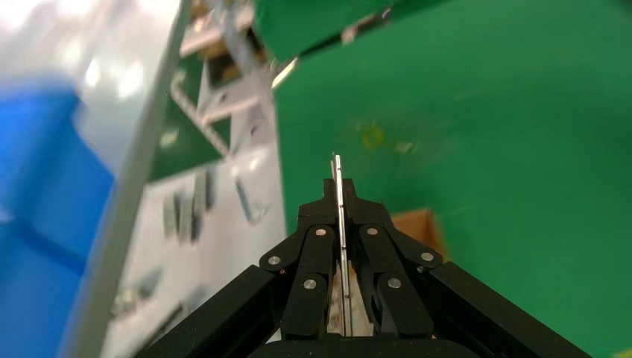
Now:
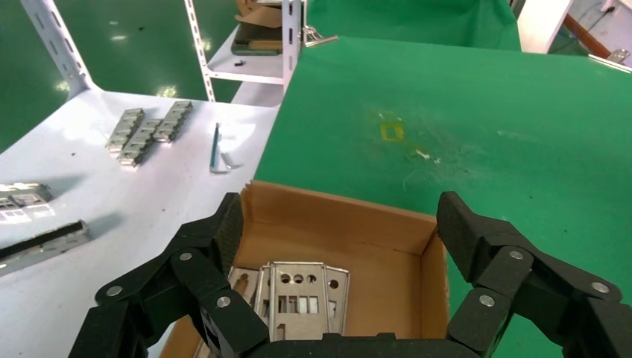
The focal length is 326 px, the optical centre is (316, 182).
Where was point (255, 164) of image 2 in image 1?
[280, 199]
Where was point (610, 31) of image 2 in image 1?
out of view
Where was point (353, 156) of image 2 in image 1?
[351, 173]
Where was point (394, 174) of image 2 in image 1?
[388, 175]
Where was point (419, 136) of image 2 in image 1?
[396, 131]
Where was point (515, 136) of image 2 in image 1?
[472, 94]
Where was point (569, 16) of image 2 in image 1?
out of view
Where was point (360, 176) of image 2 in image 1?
[363, 188]
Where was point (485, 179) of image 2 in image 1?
[459, 147]
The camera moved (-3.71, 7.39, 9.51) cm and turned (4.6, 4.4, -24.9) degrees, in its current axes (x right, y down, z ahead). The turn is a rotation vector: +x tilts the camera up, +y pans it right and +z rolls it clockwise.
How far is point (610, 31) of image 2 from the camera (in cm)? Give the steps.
In image 1: out of view, so can't triangulate
Depth ≈ 232.5 cm
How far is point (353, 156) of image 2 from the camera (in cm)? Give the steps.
In image 1: (351, 173)
Lens distortion: small
Without the rotation = (351, 173) rotated by (-4.6, -4.4, 24.9) degrees = (322, 209)
Disparity in y = 209 - 156 = 53 px
Pixels from centre = 209 - 182 = 27 px
Depth = (focal length × move down - pixels from centre × move ahead) / disparity = (326 × 7.39 - 27 × 9.51) / 53 = (2409.14 - 256.77) / 53 = 2152.37 / 53 = 40.6 cm
